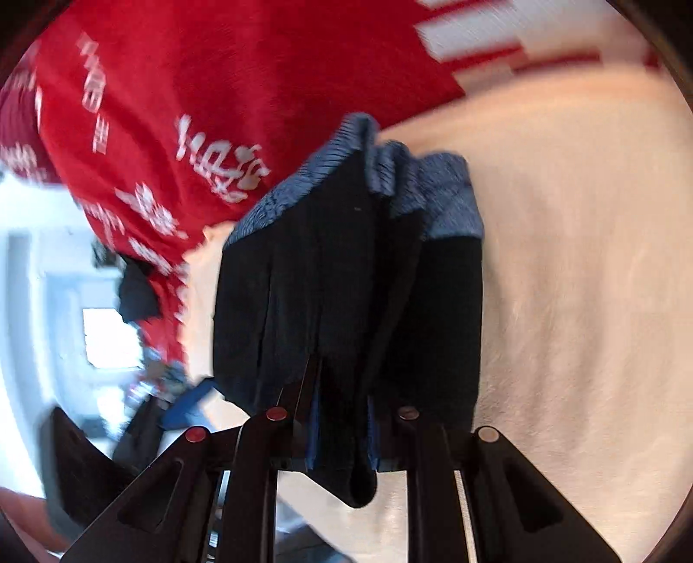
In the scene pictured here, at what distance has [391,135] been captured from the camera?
0.21m

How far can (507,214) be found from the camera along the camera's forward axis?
0.469 feet

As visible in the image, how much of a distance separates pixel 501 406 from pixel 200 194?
477mm

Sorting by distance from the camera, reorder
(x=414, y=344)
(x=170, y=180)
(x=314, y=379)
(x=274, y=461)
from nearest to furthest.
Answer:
(x=274, y=461) < (x=314, y=379) < (x=414, y=344) < (x=170, y=180)

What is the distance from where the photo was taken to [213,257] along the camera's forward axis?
0.58 metres

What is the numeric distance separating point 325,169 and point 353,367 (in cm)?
11.6

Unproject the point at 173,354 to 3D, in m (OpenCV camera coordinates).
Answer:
(-0.969, 0.344, 1.313)

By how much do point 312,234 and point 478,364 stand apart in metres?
0.12

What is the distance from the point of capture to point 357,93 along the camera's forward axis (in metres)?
0.16

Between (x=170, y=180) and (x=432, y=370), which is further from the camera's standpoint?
(x=170, y=180)

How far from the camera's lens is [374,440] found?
0.07 meters

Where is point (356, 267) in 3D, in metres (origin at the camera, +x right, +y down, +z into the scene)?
(0.008, -0.014, 0.133)

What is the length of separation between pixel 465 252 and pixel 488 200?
60 mm

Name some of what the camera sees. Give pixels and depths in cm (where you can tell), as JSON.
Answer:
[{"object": "pants", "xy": [347, 281], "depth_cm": 13.4}, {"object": "bright window", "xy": [108, 337]}]

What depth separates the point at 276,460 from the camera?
6.4 cm

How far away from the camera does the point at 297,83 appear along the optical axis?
0.16m

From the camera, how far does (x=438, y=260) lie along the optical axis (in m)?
0.13

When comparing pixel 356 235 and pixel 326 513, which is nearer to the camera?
pixel 356 235
